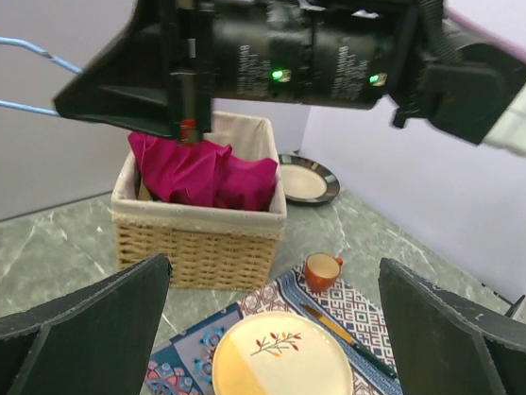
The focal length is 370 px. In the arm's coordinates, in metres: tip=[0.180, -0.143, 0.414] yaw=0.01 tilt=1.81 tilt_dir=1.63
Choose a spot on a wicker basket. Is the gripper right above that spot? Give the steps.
Wicker basket: pixel (195, 243)
Where the gripper would land: below the picture
Gap right in the picture ≈ -0.084 m
Gap up in the picture ≈ 0.329 m
Picture right, in the arm's axes = (cos(yaw), sin(yaw)) = (cos(0.01), sin(0.01)) = (1.000, 0.010)
Picture up, in the arm's axes = (-sin(yaw), cos(yaw)) = (-0.010, 1.000)
Move = gap right × picture right + gap up × picture up = -0.084 × (1.000, 0.010) + 0.329 × (-0.010, 1.000) = (-0.087, 0.328) m
New position = tip + move = (0.180, -0.143) + (-0.087, 0.328) = (0.093, 0.185) m
Length of the move = √((-0.087)² + 0.328²) = 0.339 m
Lined up (within 0.02 m)? 0.339 ≥ 0.02, so no
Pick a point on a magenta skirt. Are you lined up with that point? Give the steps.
Magenta skirt: pixel (201, 172)
Where the gripper would land: below the picture
Gap right in the picture ≈ -0.093 m
Gap up in the picture ≈ 0.386 m
Picture right, in the arm's axes = (cos(yaw), sin(yaw)) = (cos(0.01), sin(0.01)) = (1.000, 0.010)
Picture up, in the arm's axes = (-sin(yaw), cos(yaw)) = (-0.010, 1.000)
Move = gap right × picture right + gap up × picture up = -0.093 × (1.000, 0.010) + 0.386 × (-0.010, 1.000) = (-0.097, 0.385) m
New position = tip + move = (0.180, -0.143) + (-0.097, 0.385) = (0.083, 0.242) m
Length of the move = √((-0.097)² + 0.385²) = 0.397 m
Lined up (within 0.02 m)? 0.397 ≥ 0.02, so no
